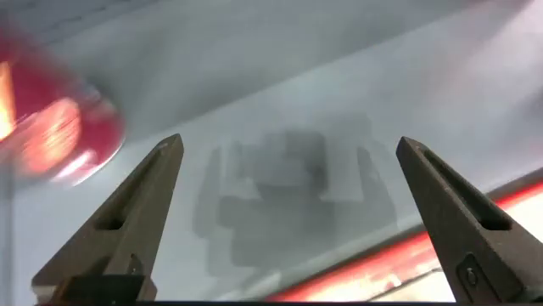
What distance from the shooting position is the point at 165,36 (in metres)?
0.266

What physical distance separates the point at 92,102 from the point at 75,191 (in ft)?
0.243

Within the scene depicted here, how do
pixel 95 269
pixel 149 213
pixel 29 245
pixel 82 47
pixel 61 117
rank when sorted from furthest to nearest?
1. pixel 82 47
2. pixel 29 245
3. pixel 61 117
4. pixel 149 213
5. pixel 95 269

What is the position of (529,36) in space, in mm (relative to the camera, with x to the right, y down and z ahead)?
(200, -95, 214)

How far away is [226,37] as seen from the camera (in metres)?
0.255

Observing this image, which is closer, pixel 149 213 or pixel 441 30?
pixel 149 213

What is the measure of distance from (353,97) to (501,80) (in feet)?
0.353

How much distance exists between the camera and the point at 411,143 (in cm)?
11.6

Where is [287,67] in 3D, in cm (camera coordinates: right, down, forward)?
(1.4, -7.7, 23.3)

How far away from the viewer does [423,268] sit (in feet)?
0.552

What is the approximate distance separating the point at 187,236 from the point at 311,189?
0.295 ft

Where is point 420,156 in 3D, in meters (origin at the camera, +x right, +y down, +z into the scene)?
(0.057, -0.001, 0.106)

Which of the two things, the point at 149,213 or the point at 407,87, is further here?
the point at 407,87

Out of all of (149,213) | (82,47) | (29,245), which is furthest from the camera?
(82,47)

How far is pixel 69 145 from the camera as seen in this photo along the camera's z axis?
0.602ft

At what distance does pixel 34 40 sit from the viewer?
266 mm

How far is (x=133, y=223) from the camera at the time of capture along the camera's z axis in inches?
3.06

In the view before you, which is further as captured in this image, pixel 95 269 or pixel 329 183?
pixel 329 183

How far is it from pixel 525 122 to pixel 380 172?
105 mm

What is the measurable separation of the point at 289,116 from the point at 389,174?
83 mm

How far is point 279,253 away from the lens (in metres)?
0.177

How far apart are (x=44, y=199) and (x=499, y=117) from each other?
34.2cm

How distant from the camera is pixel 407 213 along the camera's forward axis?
17.6 cm
